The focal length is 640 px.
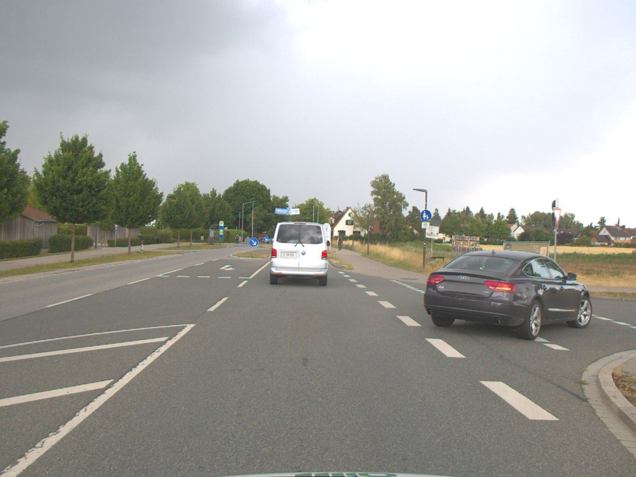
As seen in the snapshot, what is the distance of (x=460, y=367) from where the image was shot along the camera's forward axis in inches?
303

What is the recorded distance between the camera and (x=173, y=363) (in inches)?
297

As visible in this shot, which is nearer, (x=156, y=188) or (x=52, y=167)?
(x=52, y=167)

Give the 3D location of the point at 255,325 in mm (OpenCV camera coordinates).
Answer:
(-1059, 1419, 10936)

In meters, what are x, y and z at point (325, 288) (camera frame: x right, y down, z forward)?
(0.23, 1.44, 19.51)

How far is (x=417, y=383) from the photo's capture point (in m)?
6.86

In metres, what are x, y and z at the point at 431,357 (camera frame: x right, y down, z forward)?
(1.47, 1.47, 8.33)

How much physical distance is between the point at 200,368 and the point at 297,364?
3.72 ft

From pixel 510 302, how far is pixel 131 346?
18.8 ft

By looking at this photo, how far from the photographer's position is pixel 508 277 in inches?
400

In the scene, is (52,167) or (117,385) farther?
(52,167)

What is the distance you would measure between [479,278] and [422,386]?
3794 mm

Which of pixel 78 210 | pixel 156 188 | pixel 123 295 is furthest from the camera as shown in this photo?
pixel 156 188

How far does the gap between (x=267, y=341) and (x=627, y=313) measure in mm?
10921

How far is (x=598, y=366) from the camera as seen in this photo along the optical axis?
8.39 metres

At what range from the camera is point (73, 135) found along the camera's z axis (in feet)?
123

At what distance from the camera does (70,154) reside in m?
36.3

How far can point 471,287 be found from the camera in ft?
33.9

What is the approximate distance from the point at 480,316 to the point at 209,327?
437 centimetres

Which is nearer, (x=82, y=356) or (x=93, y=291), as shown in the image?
(x=82, y=356)

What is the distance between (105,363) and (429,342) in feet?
15.1

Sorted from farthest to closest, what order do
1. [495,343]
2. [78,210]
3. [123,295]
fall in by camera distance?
[78,210] > [123,295] > [495,343]

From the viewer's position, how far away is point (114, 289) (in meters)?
17.5
